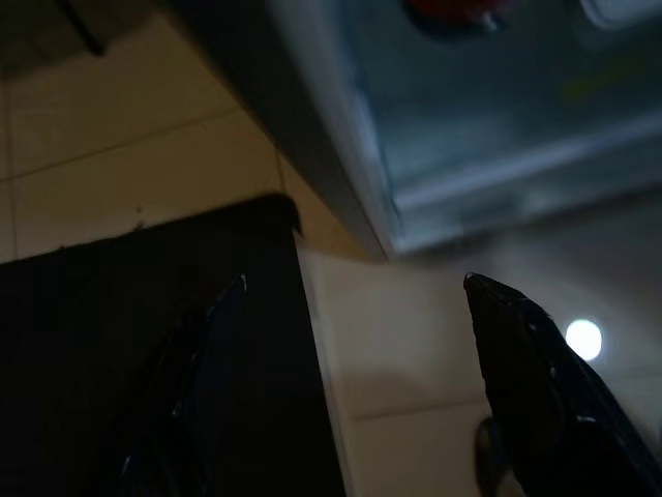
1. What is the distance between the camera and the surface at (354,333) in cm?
About 65.7 cm
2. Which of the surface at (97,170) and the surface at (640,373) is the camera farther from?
The surface at (97,170)
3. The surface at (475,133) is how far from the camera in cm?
About 37.1 cm
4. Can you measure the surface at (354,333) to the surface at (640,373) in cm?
About 40.0 cm
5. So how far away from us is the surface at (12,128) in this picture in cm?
About 91.8 cm
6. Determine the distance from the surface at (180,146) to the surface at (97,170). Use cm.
About 18.6 cm
